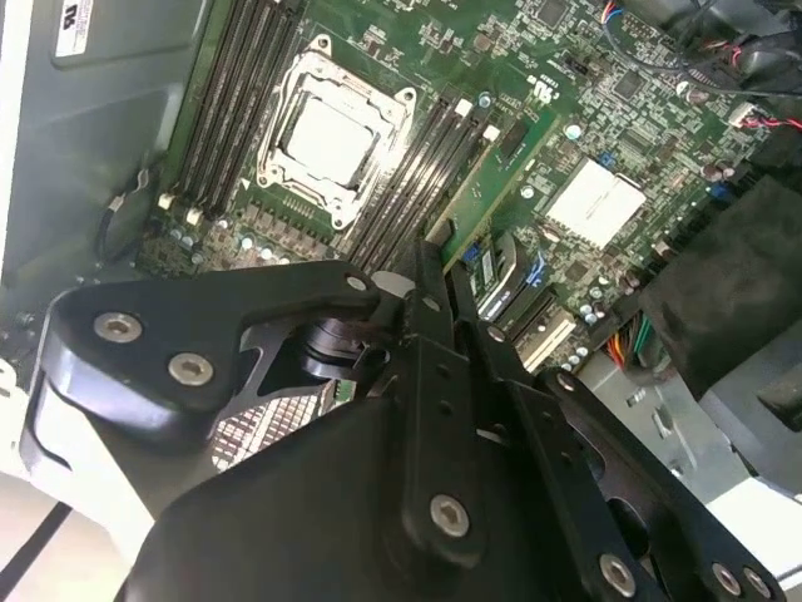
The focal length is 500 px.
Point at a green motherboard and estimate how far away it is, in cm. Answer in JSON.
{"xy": [499, 112], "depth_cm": 28.7}
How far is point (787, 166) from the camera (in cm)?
25.9
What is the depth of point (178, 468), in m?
0.071
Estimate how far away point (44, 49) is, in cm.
17.6
